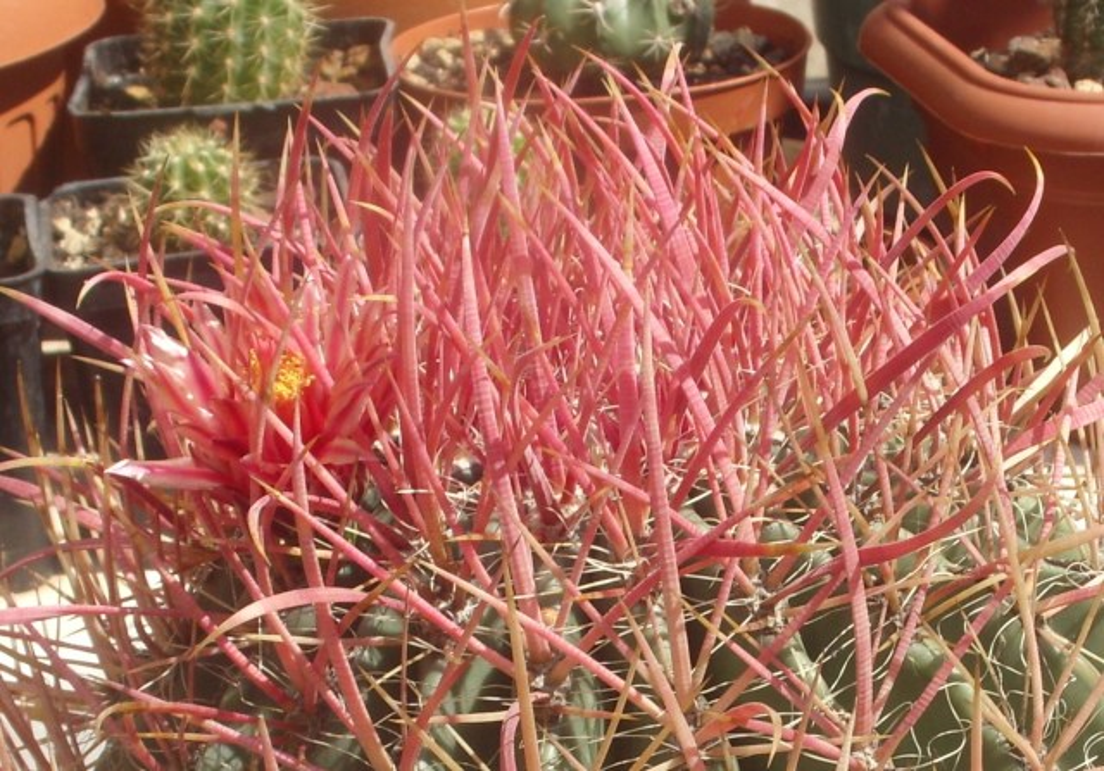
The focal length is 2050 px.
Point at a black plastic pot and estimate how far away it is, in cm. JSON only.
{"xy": [252, 118], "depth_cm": 67.2}
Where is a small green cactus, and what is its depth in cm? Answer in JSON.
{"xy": [194, 176], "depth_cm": 60.3}
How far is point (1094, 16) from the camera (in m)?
0.640
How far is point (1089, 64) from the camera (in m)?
0.648
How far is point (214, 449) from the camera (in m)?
0.365
